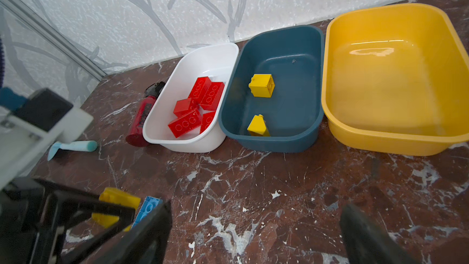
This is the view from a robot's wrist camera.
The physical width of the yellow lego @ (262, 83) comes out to 5 cm.
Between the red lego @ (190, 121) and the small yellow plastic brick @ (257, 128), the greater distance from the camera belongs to the red lego.
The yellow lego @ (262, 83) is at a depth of 36 cm.
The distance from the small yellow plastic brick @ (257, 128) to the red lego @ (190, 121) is 16 cm.
